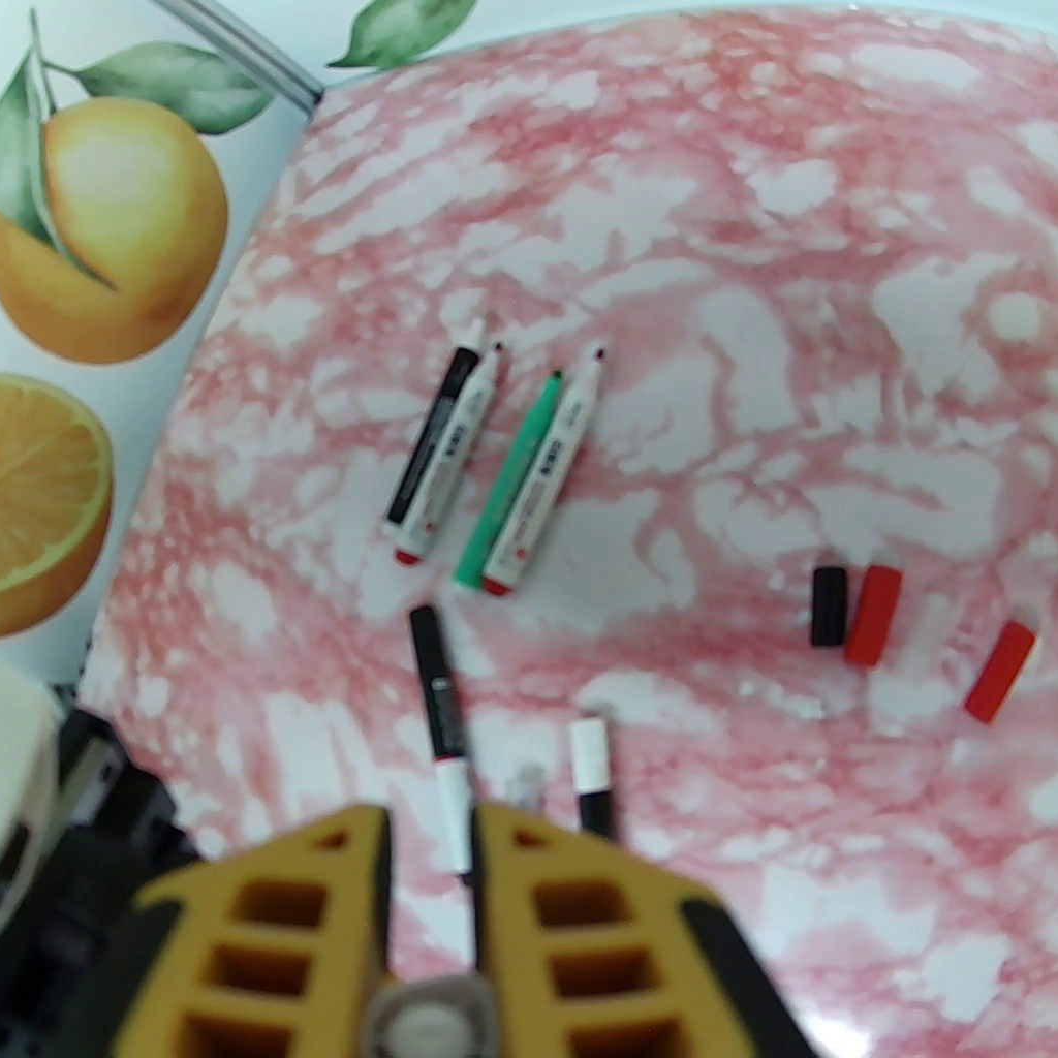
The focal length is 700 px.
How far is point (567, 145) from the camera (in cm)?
39.6
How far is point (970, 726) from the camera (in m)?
0.185
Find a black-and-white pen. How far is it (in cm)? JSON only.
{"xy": [592, 777], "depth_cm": 26.6}
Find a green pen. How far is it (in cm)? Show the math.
Location: (537, 421)
Endpoints: (464, 585), (558, 371)
Apparent size = sqrt((558 - 464)^2 + (585 - 371)^2) = 234 px
Actual size: about 11.6 cm
Depth = focal length * actual size / apparent size = 700 * 11.6 / 234 = 34.7 cm
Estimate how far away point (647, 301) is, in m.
0.330
